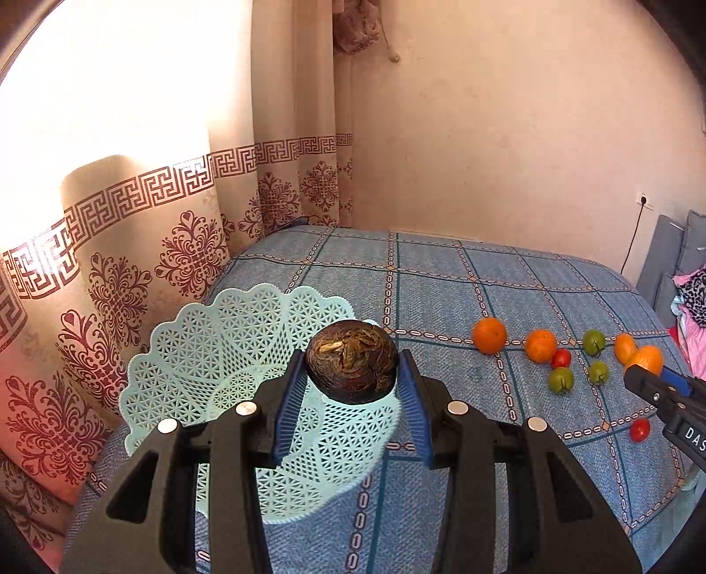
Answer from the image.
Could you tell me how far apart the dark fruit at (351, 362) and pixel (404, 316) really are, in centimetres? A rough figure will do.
21 cm
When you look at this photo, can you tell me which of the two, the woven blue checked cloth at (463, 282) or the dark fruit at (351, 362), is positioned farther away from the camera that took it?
the woven blue checked cloth
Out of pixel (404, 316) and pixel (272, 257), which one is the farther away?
pixel (272, 257)
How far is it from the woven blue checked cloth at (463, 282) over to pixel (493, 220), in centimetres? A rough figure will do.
83 cm
